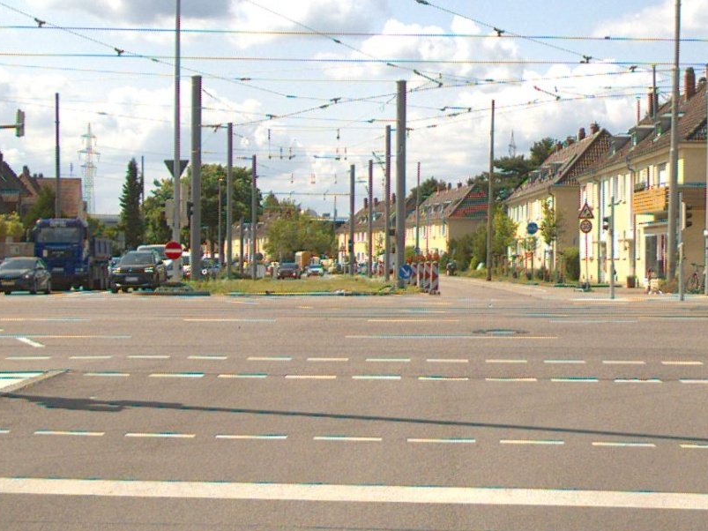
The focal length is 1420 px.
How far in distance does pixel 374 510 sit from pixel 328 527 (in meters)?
0.58

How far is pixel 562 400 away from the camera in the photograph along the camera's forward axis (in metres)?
13.4

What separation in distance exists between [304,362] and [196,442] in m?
5.90

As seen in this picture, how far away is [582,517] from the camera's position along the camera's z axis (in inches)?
313

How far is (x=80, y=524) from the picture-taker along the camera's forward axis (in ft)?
25.6

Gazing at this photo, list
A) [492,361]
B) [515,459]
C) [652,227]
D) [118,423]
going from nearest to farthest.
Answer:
1. [515,459]
2. [118,423]
3. [492,361]
4. [652,227]

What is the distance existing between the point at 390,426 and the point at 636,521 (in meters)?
3.92

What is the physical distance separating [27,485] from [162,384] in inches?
224

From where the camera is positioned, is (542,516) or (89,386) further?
(89,386)

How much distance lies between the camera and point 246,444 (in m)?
10.7

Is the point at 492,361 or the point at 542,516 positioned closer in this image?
the point at 542,516

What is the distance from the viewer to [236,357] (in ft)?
56.6

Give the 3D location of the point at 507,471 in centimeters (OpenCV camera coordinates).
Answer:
(102, 131, 947)

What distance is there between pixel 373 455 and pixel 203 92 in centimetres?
5210

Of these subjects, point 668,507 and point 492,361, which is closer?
point 668,507

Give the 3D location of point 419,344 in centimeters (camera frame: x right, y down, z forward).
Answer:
(86, 100, 1884)

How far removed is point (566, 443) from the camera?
35.5ft

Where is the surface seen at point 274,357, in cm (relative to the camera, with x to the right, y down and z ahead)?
(-93, 105, 1724)

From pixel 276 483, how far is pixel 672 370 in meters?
7.95

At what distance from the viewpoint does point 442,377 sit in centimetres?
1538

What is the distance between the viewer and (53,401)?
13.0 m

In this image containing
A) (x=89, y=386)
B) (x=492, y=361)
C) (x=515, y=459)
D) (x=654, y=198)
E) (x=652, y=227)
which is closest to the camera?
(x=515, y=459)

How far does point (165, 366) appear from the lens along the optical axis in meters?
16.1
